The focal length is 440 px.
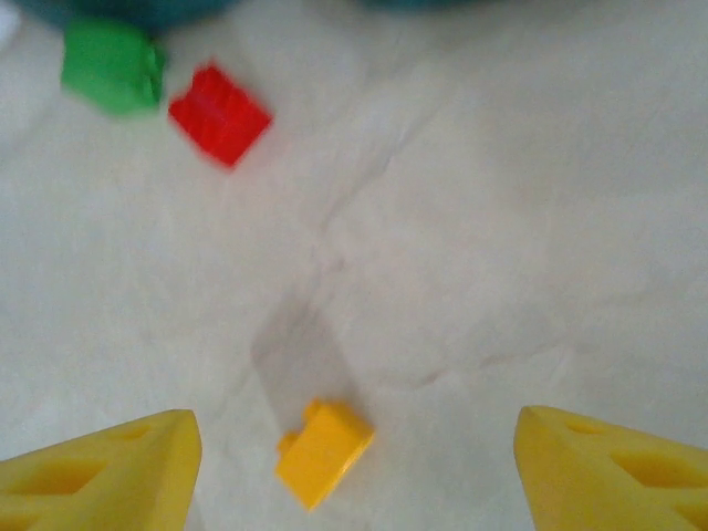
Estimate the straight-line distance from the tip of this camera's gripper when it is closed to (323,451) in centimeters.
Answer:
6.2

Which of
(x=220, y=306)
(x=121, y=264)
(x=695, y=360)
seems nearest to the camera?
(x=695, y=360)

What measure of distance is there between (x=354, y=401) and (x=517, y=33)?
15.1cm

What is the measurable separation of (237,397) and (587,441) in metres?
0.138

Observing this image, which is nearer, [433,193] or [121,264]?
[433,193]

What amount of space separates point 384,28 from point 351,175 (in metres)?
0.065

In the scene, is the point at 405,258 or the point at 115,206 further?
the point at 115,206

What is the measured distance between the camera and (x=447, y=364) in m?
0.153

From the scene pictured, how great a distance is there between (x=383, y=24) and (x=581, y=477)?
17.8cm

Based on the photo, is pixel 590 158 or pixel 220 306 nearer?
pixel 590 158

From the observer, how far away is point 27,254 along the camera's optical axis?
0.231 meters

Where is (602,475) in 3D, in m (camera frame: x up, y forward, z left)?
(-0.030, 0.063, -0.037)

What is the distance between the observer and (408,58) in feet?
0.575

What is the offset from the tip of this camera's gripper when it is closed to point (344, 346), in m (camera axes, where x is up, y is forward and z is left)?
(0.005, 0.073, 0.003)

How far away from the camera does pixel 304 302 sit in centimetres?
17.4

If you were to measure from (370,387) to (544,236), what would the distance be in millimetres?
82

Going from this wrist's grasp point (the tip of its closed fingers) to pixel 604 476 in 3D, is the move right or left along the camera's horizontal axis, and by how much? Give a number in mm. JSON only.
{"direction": "right", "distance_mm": 36}

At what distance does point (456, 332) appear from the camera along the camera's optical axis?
0.153 meters

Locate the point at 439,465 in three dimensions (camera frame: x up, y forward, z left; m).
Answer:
(-0.068, 0.148, -0.031)

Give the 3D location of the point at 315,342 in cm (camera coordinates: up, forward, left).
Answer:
(-2.9, 17.0, 1.3)

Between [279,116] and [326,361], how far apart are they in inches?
4.23

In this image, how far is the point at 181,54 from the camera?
21.6cm

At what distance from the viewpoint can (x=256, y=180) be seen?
190 millimetres

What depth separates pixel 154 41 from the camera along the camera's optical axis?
0.730ft

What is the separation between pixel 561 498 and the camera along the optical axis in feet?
0.244

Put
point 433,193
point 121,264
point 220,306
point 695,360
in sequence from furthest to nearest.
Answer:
point 121,264 → point 220,306 → point 433,193 → point 695,360

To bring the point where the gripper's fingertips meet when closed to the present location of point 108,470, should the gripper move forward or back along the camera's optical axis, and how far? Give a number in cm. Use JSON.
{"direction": "back", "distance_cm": 2.7}
